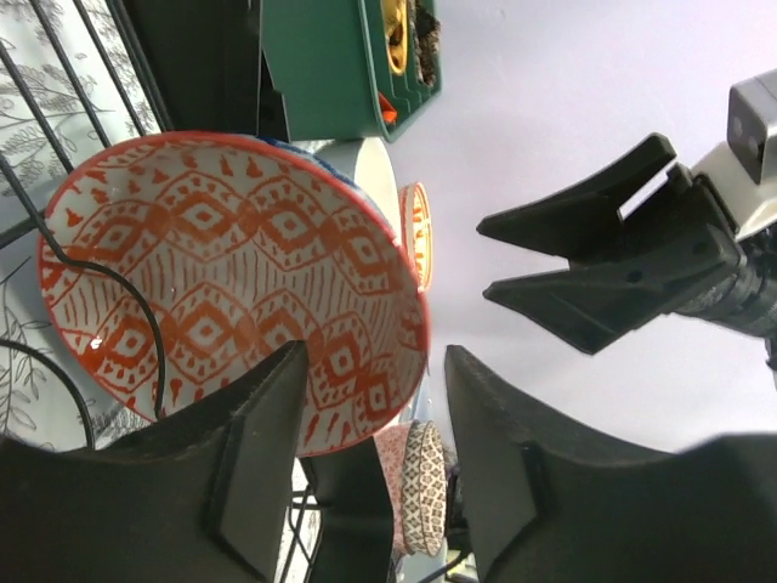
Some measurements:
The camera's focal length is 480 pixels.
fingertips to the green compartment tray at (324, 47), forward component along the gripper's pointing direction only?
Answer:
~162 mm
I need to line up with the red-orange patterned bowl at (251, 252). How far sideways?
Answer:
44 mm to the left
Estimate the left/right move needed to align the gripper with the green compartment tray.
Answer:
26 mm to the left
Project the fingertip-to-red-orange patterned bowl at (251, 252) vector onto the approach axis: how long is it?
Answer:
~38 mm
